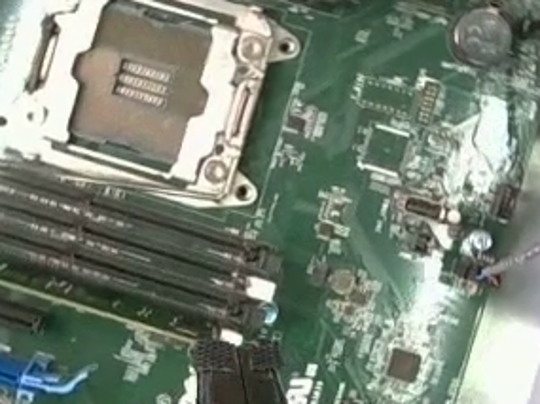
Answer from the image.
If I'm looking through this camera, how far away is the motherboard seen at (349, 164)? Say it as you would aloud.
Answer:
Twenty-eight centimetres
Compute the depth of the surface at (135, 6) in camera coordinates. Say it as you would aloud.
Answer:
Twenty-seven centimetres
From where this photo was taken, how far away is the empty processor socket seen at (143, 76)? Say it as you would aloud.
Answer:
Twenty-seven centimetres
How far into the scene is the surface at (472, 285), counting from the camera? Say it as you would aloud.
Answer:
Twenty-nine centimetres
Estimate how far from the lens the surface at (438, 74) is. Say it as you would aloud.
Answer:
Twenty-eight centimetres
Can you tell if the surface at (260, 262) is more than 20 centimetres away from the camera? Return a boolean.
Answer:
True
